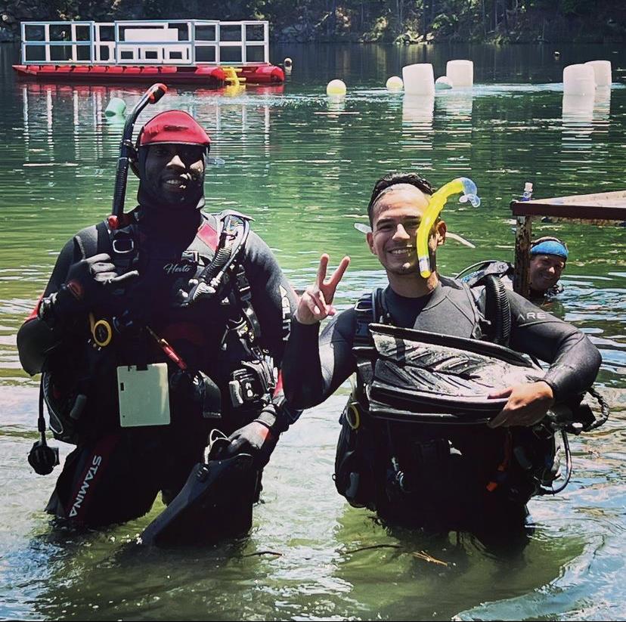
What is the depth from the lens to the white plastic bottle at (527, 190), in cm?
865.6
